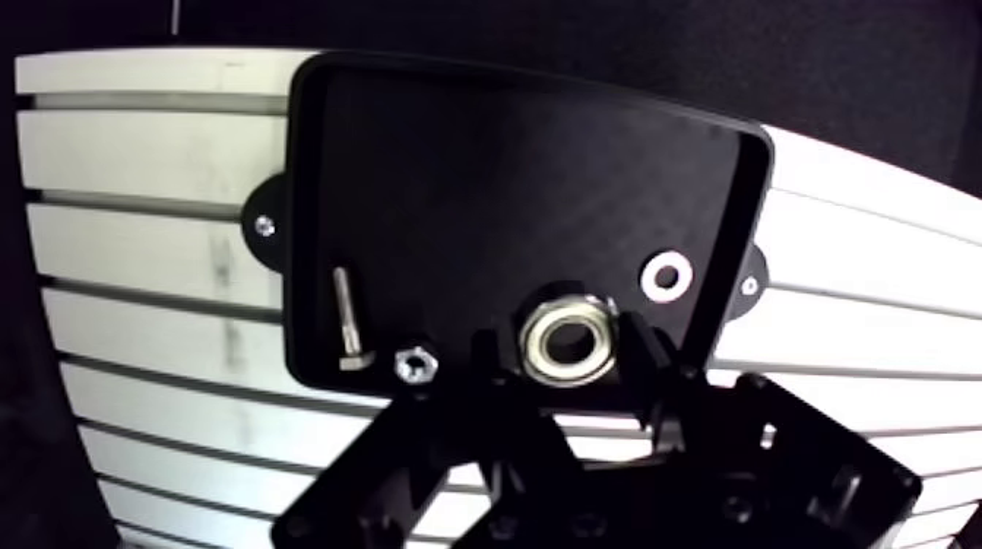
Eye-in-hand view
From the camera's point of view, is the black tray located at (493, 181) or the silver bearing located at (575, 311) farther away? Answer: the black tray
